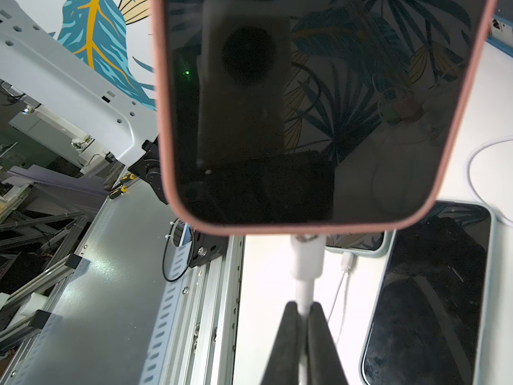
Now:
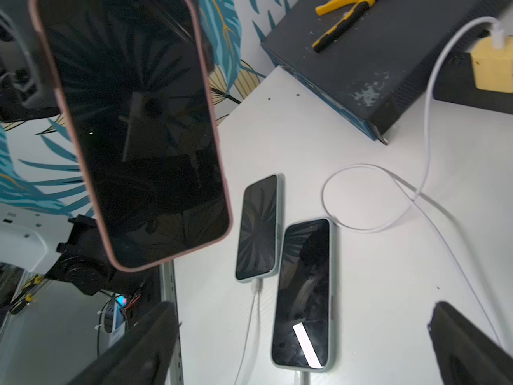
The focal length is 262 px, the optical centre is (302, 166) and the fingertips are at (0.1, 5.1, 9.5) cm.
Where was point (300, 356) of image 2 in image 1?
out of view
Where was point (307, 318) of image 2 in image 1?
[433, 343]
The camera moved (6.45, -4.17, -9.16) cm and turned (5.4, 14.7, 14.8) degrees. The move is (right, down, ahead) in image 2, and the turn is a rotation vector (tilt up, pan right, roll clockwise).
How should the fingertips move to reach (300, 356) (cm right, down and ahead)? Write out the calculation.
Same point in image 1: out of view, so can't triangulate
Estimated depth ≈ 26.5 cm
Right of the camera ≈ -0.1 cm
Down from the camera ≈ 17.9 cm
Offset = (right, down, depth) − fingertips = (-0.1, 17.9, 26.5) − (0.1, 5.1, 9.5) = (-0.2, 12.8, 17.0) cm
Would the fingertips close on that exact spot? no
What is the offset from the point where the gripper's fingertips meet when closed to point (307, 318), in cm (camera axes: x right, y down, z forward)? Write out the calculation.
Same point in image 1: (433, 343)
Lens distortion: small
Corrected for the turn = (433, 343) rotated by (-5.4, -14.7, -14.8) degrees = (403, 329)
Disparity in x = 403 − 307 = 96 px
Pixels from centre = 403 − 302 = 101 px
Depth = (focal length × move right − pixels from centre × move ahead) ÷ disparity = (262 × 6.45 − 101 × (-9.16)) ÷ 96 = (1689.9 − (-925.16)) ÷ 96 = 2615.06 ÷ 96 = 27.2 cm
Right of the camera ≈ 0.6 cm
Down from the camera ≈ 14.7 cm
Offset = (right, down, depth) − fingertips = (0.6, 14.7, 27.2) − (0.1, 5.1, 9.5) = (0.5, 9.6, 17.7) cm
Would the fingertips close on that exact spot? no
